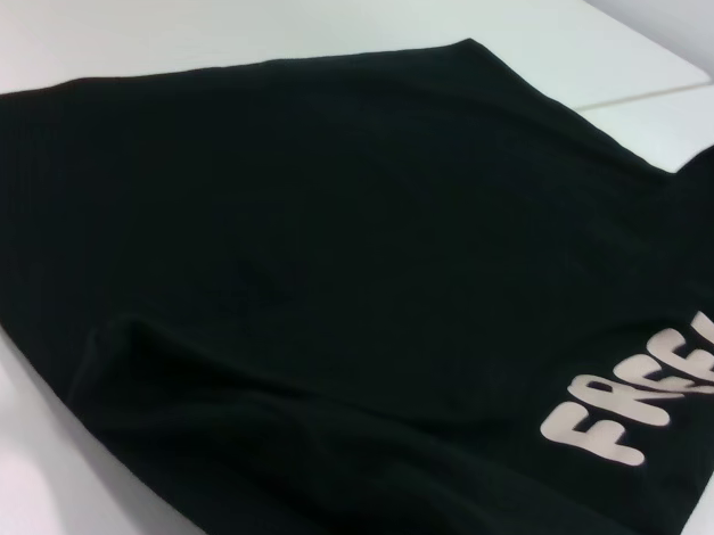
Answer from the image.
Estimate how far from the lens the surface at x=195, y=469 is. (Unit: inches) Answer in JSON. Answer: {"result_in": 10}
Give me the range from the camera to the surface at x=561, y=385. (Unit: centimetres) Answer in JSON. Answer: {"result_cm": 36}
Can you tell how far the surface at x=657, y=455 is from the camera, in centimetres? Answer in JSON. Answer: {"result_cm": 33}
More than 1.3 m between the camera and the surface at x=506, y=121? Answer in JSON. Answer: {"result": false}
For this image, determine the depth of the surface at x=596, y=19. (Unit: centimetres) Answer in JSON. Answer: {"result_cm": 90}
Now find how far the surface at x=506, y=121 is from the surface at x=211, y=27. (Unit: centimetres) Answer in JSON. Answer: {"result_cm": 25}
